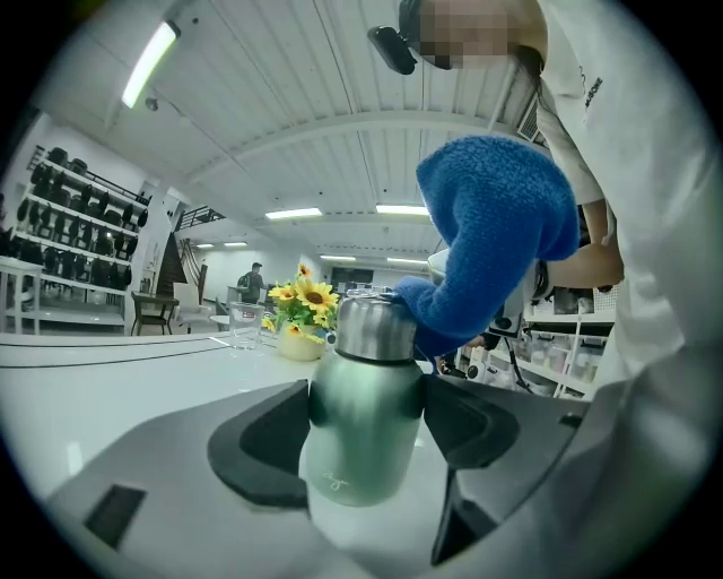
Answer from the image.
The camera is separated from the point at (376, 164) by 1.99 m.
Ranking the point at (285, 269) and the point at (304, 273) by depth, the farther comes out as the point at (285, 269).
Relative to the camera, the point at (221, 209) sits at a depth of 2.91 m.
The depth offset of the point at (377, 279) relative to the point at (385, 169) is 2.91 m.
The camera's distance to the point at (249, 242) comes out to 4.68 m.
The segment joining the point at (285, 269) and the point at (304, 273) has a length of 4.88 m.
